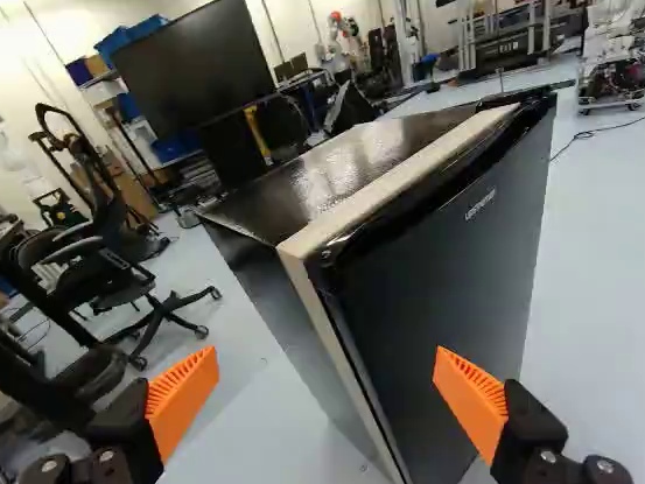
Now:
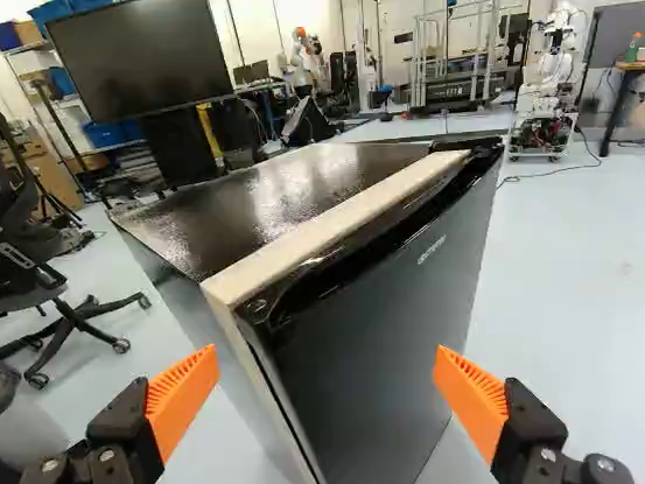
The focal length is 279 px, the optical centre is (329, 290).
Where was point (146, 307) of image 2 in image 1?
[217, 298]
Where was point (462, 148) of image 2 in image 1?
[511, 102]
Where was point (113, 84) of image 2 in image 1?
[173, 100]
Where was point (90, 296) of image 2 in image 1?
[172, 292]
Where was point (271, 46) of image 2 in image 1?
[307, 37]
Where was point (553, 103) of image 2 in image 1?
[627, 42]
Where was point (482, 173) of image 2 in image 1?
[533, 123]
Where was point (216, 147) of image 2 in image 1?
[264, 147]
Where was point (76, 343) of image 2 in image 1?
[166, 331]
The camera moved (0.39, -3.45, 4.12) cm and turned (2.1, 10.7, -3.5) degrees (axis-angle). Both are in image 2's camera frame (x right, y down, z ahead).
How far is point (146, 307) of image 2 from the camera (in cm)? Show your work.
Same point in image 1: (217, 298)
Lens distortion: small
With the camera's turn undone = (217, 298) rotated by (-2.1, -10.7, 3.5) degrees = (150, 300)
Parallax in y = 300 - 307 = -7 px, too small to triangulate
Depth by eye ~ 160.4 cm
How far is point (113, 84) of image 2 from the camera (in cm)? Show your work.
Same point in image 1: (173, 100)
Lens distortion: small
With the camera's turn undone = (173, 100) rotated by (-2.1, -10.7, 3.5) degrees = (115, 80)
Parallax in y = 80 - 84 = -4 px, too small to triangulate
Depth by eye ~ 222.6 cm
